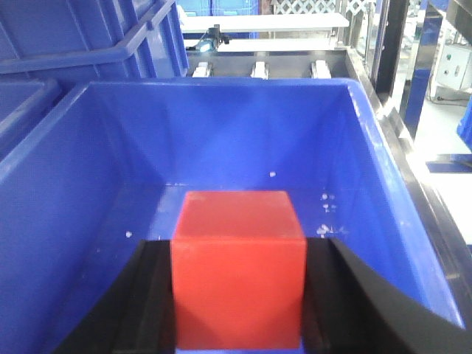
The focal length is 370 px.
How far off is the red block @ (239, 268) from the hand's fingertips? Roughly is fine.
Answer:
I'd put it at 1 inch.
